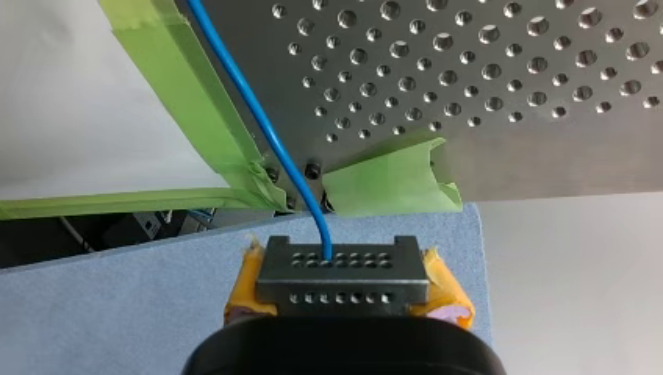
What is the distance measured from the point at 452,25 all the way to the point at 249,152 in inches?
5.81

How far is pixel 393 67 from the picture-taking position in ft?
0.763

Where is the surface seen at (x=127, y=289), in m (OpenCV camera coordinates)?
(-0.169, 0.073, 0.387)

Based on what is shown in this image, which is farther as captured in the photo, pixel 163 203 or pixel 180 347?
pixel 180 347

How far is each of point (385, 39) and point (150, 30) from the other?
0.388ft

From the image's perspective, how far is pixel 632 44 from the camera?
0.203 meters

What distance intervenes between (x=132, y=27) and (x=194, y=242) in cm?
16.4

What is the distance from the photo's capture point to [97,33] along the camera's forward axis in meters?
0.245

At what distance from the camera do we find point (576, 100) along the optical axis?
0.230 m

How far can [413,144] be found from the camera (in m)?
0.271

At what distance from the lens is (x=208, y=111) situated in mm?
278

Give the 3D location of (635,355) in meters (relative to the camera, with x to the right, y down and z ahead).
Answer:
(0.417, 0.214, 0.650)

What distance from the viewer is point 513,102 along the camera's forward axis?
23.7 cm

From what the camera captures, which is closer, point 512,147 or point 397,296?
point 397,296

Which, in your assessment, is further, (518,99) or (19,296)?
(19,296)

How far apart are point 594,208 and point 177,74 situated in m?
0.536

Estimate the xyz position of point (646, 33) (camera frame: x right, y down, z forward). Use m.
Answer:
(0.131, -0.070, 0.198)

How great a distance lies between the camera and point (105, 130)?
1.015 feet

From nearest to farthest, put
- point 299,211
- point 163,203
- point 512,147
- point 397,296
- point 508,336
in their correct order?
point 397,296, point 512,147, point 299,211, point 163,203, point 508,336

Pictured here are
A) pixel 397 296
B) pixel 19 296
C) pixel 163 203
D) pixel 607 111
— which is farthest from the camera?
pixel 19 296

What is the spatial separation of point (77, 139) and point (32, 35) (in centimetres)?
8.2

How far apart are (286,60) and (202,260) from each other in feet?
0.616

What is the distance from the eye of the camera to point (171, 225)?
95.4 cm
